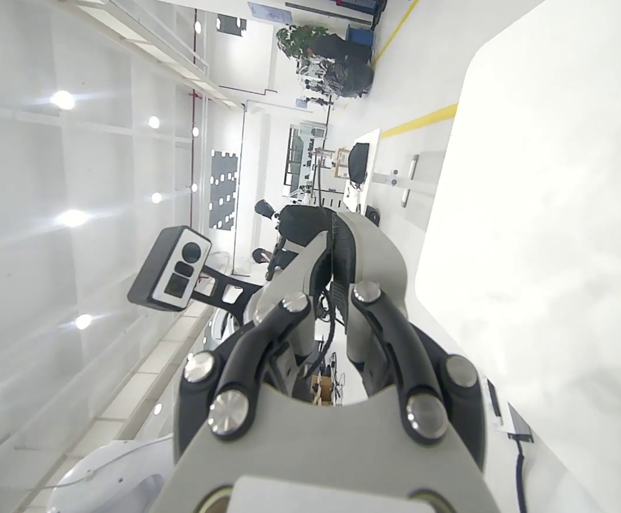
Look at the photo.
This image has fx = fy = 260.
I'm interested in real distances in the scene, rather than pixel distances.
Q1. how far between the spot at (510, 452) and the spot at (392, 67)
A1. Roughly 375.0cm in a straight line.

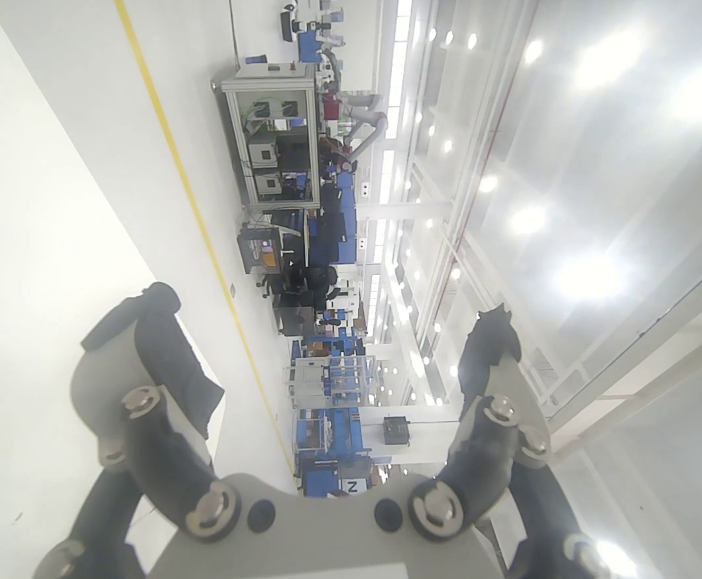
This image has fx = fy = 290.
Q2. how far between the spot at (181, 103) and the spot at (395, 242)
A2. Roughly 537.0cm in a straight line.

